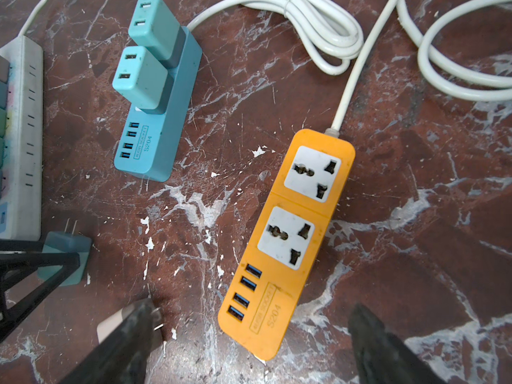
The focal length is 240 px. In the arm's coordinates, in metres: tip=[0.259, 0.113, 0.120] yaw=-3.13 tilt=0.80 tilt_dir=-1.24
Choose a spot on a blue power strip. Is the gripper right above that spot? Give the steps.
Blue power strip: pixel (163, 119)
Spot straight below the gripper: (285, 288)
Gap right in the picture: about -0.117 m
Gap up in the picture: about 0.142 m
Picture right, in the arm's axes = (cos(yaw), sin(yaw)) = (cos(-3.13), sin(-3.13)) = (-1.000, -0.012)
Picture up, in the arm's axes = (-sin(yaw), cos(yaw)) = (0.012, -1.000)
Move = gap right * picture right + gap up * picture up = -0.117 * (-1.000, -0.012) + 0.142 * (0.012, -1.000) = (0.119, -0.141) m
Target = tip + move = (0.259, 0.113) + (0.119, -0.141) = (0.378, -0.028) m
Distance to move = sqrt(0.119^2 + (-0.141)^2) = 0.185 m
Lined up (within 0.02 m)? 0.185 >= 0.02, so no
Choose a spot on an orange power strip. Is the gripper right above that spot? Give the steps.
Orange power strip: pixel (288, 244)
Spot straight below the gripper: (285, 288)
Gap right in the picture: about 0.003 m
Gap up in the picture: about 0.029 m
Picture right, in the arm's axes = (cos(yaw), sin(yaw)) = (cos(-3.13), sin(-3.13)) = (-1.000, -0.012)
Picture up, in the arm's axes = (-sin(yaw), cos(yaw)) = (0.012, -1.000)
Move = gap right * picture right + gap up * picture up = 0.003 * (-1.000, -0.012) + 0.029 * (0.012, -1.000) = (-0.003, -0.029) m
Target = tip + move = (0.259, 0.113) + (-0.003, -0.029) = (0.256, 0.084) m
Distance to move = sqrt((-0.003)^2 + (-0.029)^2) = 0.029 m
Lined up (within 0.02 m)? 0.029 >= 0.02, so no
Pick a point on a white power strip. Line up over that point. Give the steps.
White power strip: pixel (28, 130)
Spot straight below the gripper: (285, 288)
Gap right in the picture: about -0.342 m
Gap up in the picture: about 0.169 m
Picture right, in the arm's axes = (cos(yaw), sin(yaw)) = (cos(-3.13), sin(-3.13)) = (-1.000, -0.012)
Picture up, in the arm's axes = (-sin(yaw), cos(yaw)) = (0.012, -1.000)
Move = gap right * picture right + gap up * picture up = -0.342 * (-1.000, -0.012) + 0.169 * (0.012, -1.000) = (0.344, -0.165) m
Target = tip + move = (0.259, 0.113) + (0.344, -0.165) = (0.603, -0.052) m
Distance to move = sqrt(0.344^2 + (-0.165)^2) = 0.382 m
Lined up before moving (within 0.02 m)? 0.382 >= 0.02, so no
